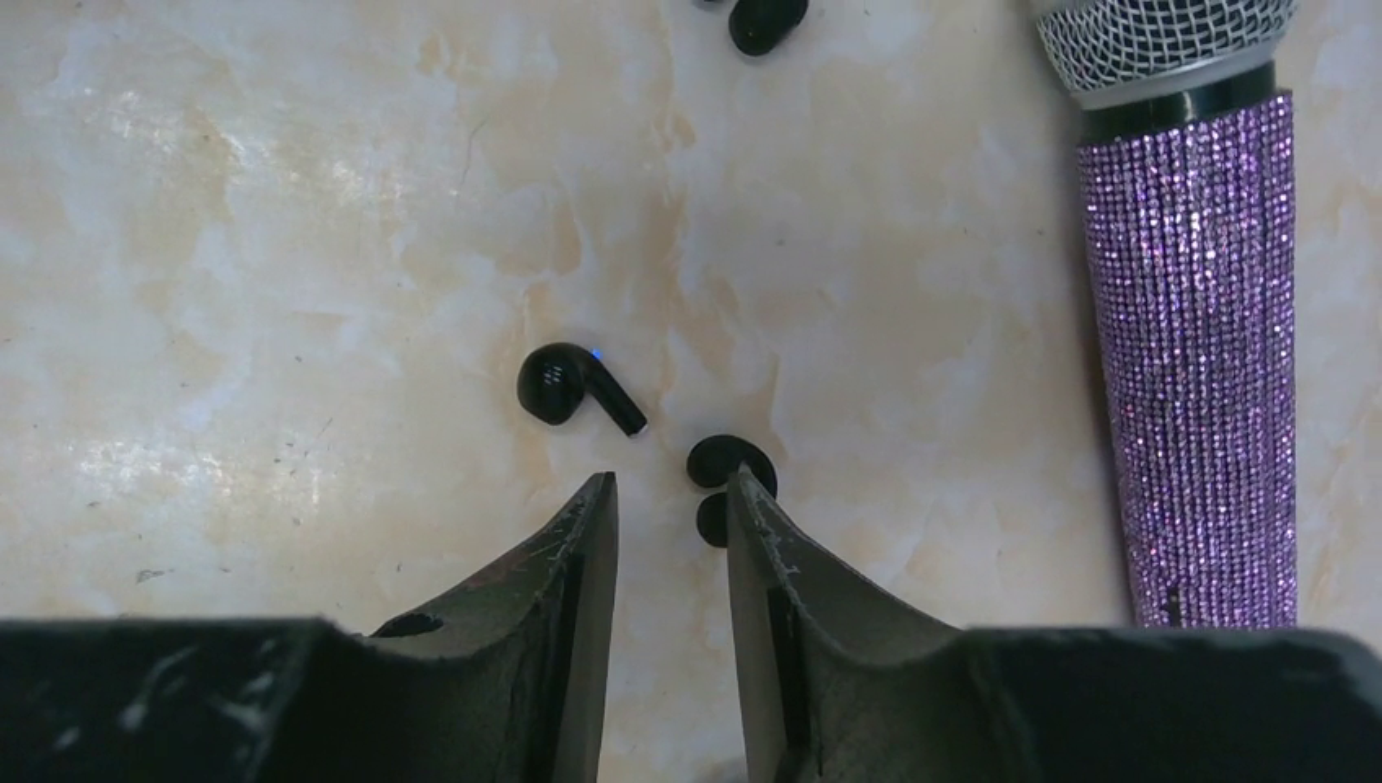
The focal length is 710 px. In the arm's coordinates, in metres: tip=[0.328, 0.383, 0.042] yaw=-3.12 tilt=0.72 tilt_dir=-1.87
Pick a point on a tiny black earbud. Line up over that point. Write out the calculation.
Tiny black earbud: at (563, 371)
Where the gripper would land: (649, 463)
Gap right in the image ≈ -0.020 m
Gap up in the image ≈ 0.025 m
Image right, in the arm's axes = (cos(yaw), sin(yaw)) = (cos(-3.12), sin(-3.12)) = (-1.000, -0.022)
Image up, in the arm's axes = (-sin(yaw), cos(yaw)) = (0.022, -1.000)
Move = gap right × image right + gap up × image up = -0.020 × (-1.000, -0.022) + 0.025 × (0.022, -1.000) = (0.021, -0.025) m
New position = tip + move = (0.328, 0.383) + (0.021, -0.025) = (0.349, 0.358) m
Length of the move = √(0.021² + (-0.025)²) = 0.033 m
Lined up before moving (within 0.02 m)? 0.033 ≥ 0.02, so no
